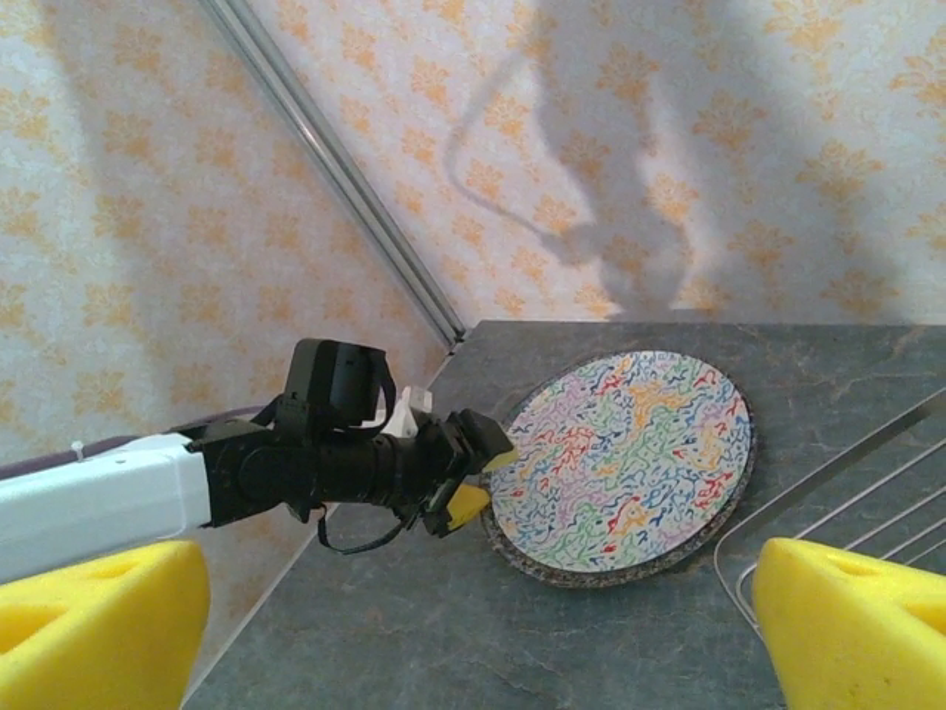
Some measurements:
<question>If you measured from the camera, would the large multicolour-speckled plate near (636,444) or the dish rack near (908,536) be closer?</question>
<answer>the dish rack</answer>
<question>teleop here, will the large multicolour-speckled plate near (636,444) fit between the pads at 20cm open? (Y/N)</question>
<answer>N</answer>
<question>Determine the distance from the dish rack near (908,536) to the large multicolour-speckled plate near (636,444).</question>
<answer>0.209m</answer>
